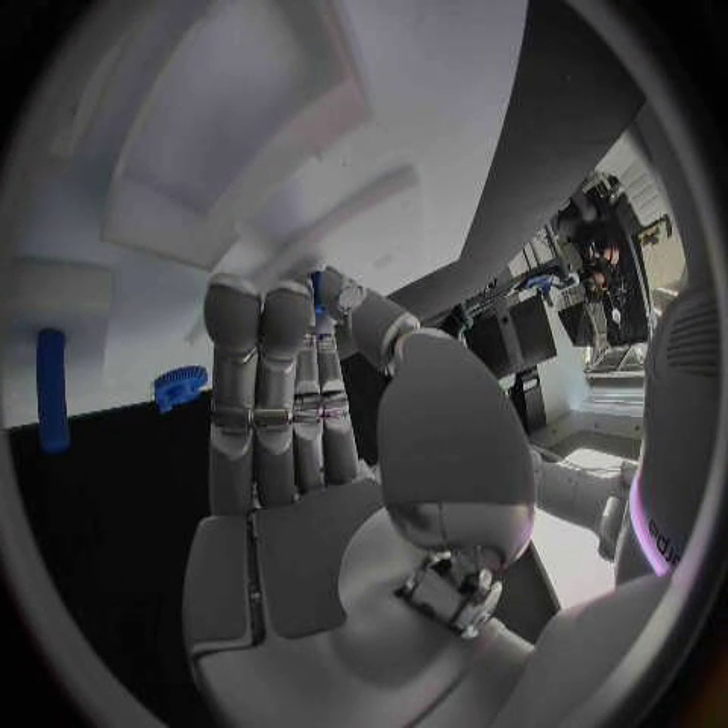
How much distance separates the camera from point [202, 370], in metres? Approximately 0.183m.
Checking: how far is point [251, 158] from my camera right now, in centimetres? It's about 4.7cm away.
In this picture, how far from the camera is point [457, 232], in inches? I'd say 5.8in.
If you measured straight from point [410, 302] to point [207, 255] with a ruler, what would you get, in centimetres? It's about 30.4cm.
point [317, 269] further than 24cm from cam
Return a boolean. false
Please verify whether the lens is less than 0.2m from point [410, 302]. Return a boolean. false
